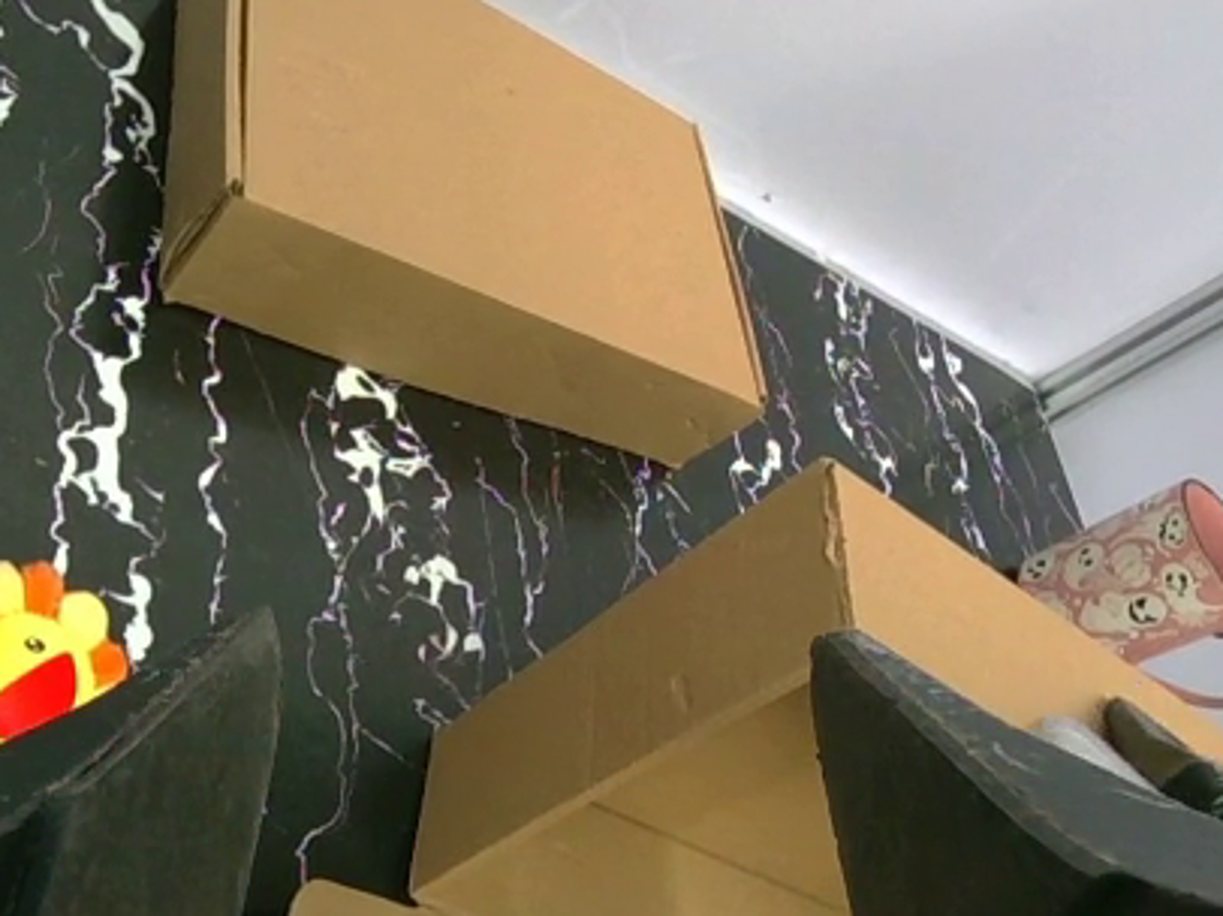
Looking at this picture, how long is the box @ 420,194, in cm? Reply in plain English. From one end to the other, the box @ 420,194 is roughly 26.5 cm.
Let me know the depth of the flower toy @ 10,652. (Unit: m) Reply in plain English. The depth of the flower toy @ 10,652 is 0.304 m.
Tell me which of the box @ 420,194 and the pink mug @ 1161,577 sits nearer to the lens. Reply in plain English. The box @ 420,194 and the pink mug @ 1161,577 differ in depth, and the closer of them is the box.
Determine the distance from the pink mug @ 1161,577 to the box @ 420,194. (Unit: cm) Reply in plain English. A straight line from the pink mug @ 1161,577 to the box @ 420,194 would be 48.2 cm long.
